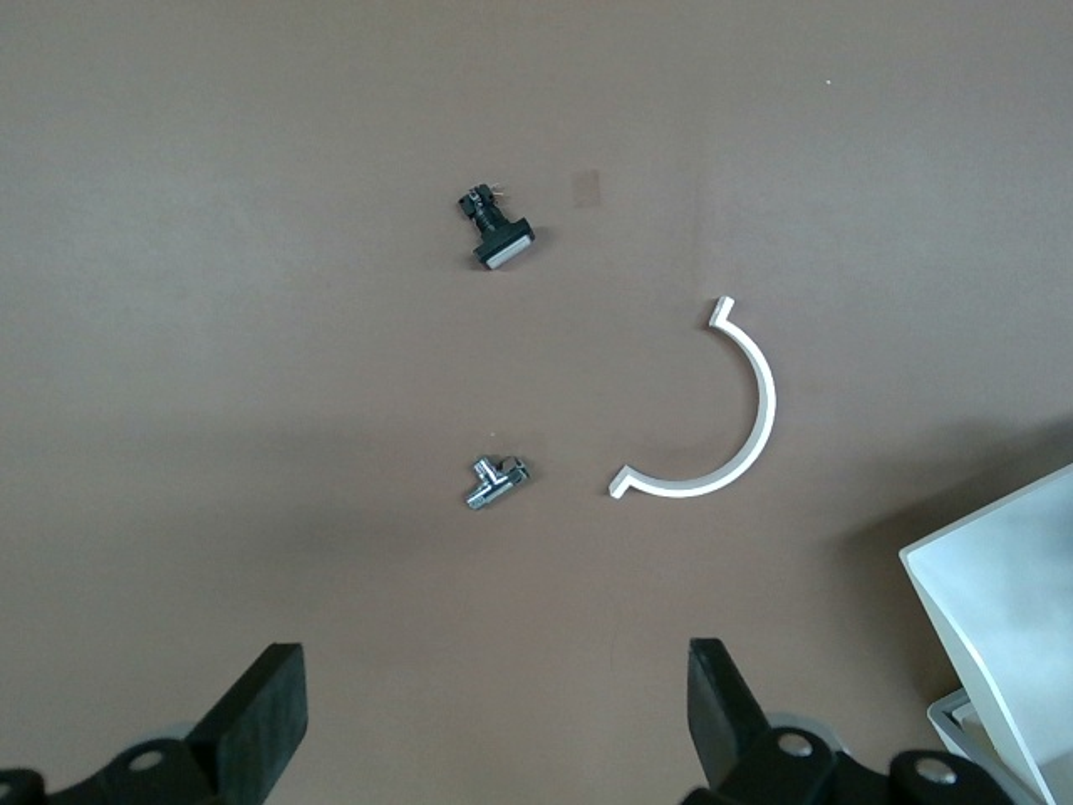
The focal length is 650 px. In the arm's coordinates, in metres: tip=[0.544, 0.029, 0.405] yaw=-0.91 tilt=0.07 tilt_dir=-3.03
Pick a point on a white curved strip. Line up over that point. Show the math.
White curved strip: pixel (728, 473)
Where the gripper would land: (547, 411)
Offset right in the image ≈ 0.154 m
Offset up in the image ≈ -0.055 m
Image right, in the arm's axes = (cos(yaw), sin(yaw)) = (cos(-0.91), sin(-0.91)) = (0.614, -0.790)
Image up, in the arm's axes = (-sin(yaw), cos(yaw)) = (0.790, 0.614)
Move = offset right · image right + offset up · image up = 0.154 · (0.614, -0.790) + (-0.055) · (0.790, 0.614) = (0.051, -0.155) m
New position = tip + move = (0.544, 0.029) + (0.051, -0.155) = (0.595, -0.126) m
Length of the move = √(0.051² + (-0.155)²) = 0.163 m
Lined up to begin with (within 0.02 m)? 0.163 ≥ 0.02, so no
